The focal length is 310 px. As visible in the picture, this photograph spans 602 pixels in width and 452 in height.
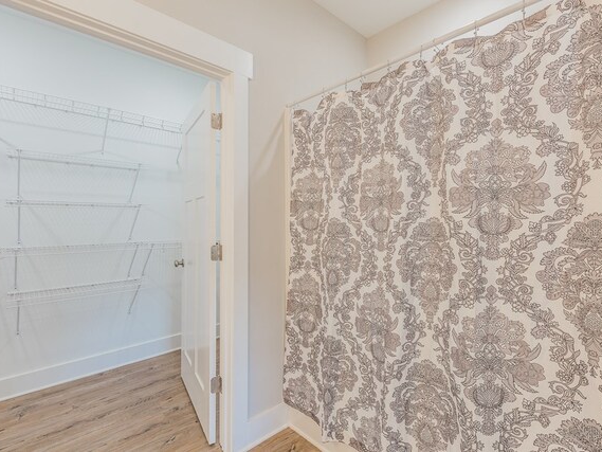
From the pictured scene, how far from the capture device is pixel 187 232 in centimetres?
213

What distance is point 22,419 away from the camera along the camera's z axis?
74.1 inches

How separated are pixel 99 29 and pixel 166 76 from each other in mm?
1785

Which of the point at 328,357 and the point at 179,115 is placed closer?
the point at 328,357

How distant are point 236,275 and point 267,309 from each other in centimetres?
29

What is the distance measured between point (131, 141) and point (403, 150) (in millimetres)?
2350

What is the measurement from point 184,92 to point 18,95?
1176mm

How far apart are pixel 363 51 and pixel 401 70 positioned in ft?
4.23

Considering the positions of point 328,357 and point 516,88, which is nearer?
point 516,88

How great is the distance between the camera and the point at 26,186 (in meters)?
2.18

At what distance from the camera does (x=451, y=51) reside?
105 centimetres

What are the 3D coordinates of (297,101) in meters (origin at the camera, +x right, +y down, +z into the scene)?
(-0.01, -0.68, 1.68)

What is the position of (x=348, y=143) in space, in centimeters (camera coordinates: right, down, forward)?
(22, -38, 140)

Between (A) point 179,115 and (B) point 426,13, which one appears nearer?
(B) point 426,13

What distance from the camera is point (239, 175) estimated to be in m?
1.54

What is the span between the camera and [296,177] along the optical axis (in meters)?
1.65

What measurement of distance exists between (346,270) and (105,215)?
2103 mm

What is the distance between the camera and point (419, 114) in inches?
44.8

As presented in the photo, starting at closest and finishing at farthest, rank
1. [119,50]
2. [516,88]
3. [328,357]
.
[516,88]
[328,357]
[119,50]

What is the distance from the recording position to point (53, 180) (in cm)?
228

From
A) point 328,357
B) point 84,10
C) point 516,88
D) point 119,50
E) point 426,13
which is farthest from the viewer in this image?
point 119,50

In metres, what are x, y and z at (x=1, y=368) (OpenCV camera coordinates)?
(-1.97, 0.94, 2.09)

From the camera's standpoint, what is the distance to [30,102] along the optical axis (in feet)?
7.19
